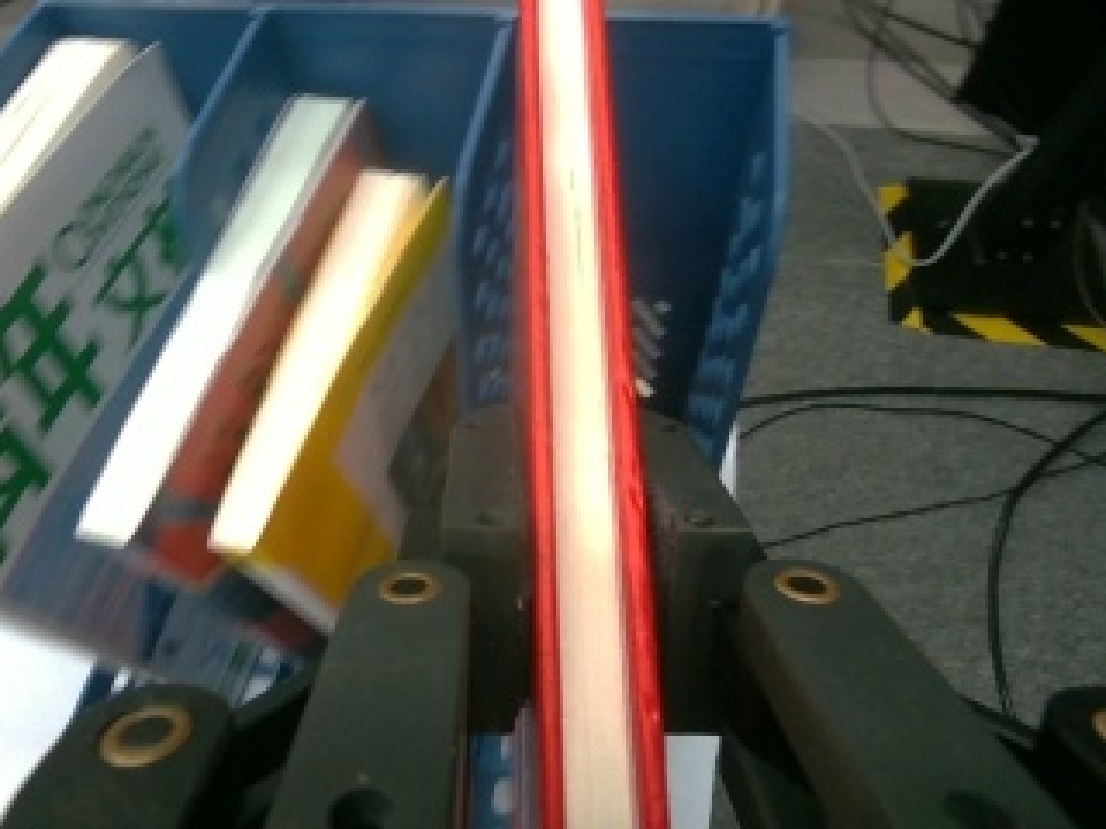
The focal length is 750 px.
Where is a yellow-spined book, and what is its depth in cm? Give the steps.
Location: (343, 443)
Edges: (283, 598), (447, 194)
Size in pixels = √((447 - 283)² + (598 - 194)²) = 436 px
Actual size ≈ 15.5 cm
Depth = focal length × actual size / size in pixels = 750 × 15.5 / 436 = 26.7 cm
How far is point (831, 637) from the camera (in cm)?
6.3
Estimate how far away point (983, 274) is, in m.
1.272
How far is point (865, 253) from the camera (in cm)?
132.0
